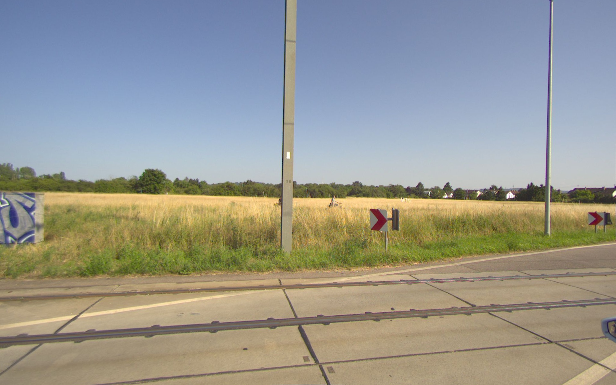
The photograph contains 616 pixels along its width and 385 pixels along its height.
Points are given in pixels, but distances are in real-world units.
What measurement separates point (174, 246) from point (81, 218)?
13.5 ft

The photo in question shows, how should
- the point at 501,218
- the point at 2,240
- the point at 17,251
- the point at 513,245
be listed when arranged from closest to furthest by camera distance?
the point at 17,251 → the point at 2,240 → the point at 513,245 → the point at 501,218

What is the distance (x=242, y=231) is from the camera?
851cm

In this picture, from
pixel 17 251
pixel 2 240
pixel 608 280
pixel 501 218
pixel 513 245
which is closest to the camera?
pixel 608 280

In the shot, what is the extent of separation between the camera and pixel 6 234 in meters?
7.09

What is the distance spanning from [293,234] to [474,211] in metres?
8.27

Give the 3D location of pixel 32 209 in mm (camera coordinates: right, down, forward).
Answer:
(-6354, 311, 7233)

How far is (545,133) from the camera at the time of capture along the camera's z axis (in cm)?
1149

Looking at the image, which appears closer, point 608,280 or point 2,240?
point 608,280

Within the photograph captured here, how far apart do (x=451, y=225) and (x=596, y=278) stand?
15.9 feet

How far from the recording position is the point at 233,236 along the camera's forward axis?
8.08 m

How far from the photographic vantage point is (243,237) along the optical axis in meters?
8.18

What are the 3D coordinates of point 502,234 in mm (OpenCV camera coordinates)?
(6331, 1249, 10428)

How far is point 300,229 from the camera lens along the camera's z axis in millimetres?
8424

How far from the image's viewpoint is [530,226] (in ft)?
40.8

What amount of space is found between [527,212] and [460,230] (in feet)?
18.2

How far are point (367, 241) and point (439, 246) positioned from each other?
194cm

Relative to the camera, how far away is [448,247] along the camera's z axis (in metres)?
8.12

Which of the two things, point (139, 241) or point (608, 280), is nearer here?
point (608, 280)

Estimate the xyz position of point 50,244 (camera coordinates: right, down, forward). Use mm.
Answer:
(-5596, 1030, 6794)

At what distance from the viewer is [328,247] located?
25.7 ft

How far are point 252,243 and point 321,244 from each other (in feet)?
5.80
